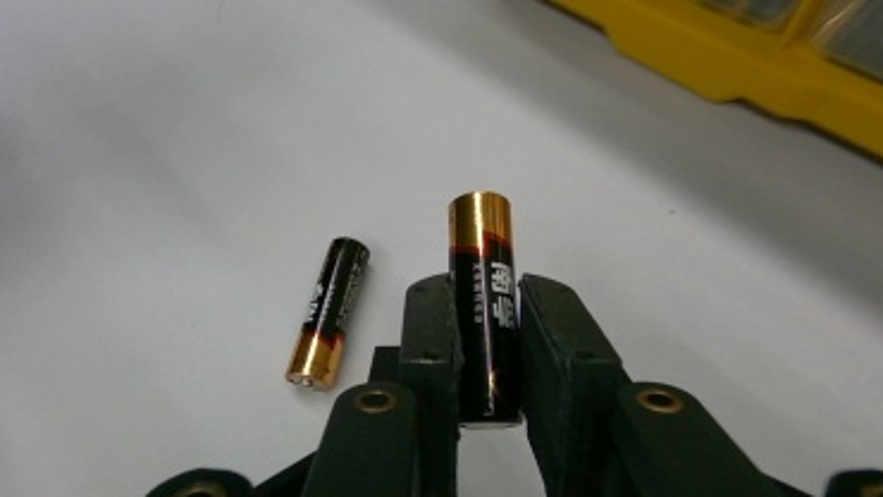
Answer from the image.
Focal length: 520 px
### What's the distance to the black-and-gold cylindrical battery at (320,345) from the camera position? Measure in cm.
15.3

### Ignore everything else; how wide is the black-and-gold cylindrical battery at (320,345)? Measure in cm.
1.3

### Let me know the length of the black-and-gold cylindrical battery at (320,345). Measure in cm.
4.8

